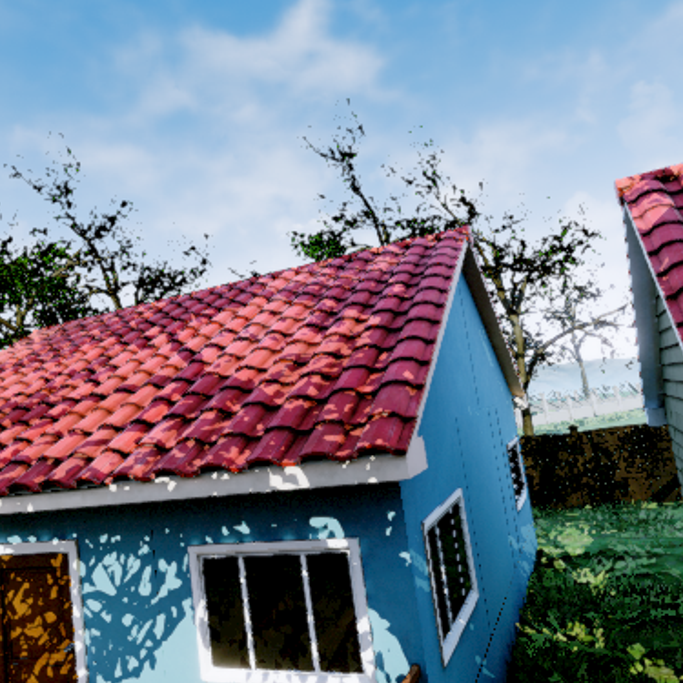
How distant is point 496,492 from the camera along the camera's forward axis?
10.4 metres

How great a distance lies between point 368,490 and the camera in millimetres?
5694

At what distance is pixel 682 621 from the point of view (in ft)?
31.5

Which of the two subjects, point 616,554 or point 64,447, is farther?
point 616,554

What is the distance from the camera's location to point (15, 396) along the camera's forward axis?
9679 mm

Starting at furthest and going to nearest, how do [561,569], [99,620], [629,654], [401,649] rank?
1. [561,569]
2. [629,654]
3. [99,620]
4. [401,649]

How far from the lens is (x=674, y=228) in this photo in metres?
6.54

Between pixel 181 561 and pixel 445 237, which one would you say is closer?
pixel 181 561

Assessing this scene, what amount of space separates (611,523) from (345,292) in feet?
38.3

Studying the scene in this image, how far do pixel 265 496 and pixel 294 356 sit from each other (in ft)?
6.17

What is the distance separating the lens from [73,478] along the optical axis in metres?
6.43

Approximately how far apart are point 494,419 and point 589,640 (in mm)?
4007

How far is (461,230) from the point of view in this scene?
10.3 m

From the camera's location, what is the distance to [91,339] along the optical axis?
11311 mm

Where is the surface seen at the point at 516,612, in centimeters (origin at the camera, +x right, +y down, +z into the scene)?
(301, 468, 1014)

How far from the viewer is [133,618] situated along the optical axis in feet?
22.0

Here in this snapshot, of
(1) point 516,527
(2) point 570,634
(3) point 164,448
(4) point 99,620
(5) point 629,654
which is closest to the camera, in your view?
(3) point 164,448

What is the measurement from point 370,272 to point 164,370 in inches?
138

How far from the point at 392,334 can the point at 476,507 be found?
10.5ft

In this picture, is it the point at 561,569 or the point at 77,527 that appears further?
the point at 561,569

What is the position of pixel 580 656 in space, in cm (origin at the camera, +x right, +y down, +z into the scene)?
(350, 462, 863)

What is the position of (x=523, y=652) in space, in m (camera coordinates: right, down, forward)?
(2.94, 5.04, 9.52)

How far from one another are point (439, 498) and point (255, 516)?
7.06 ft
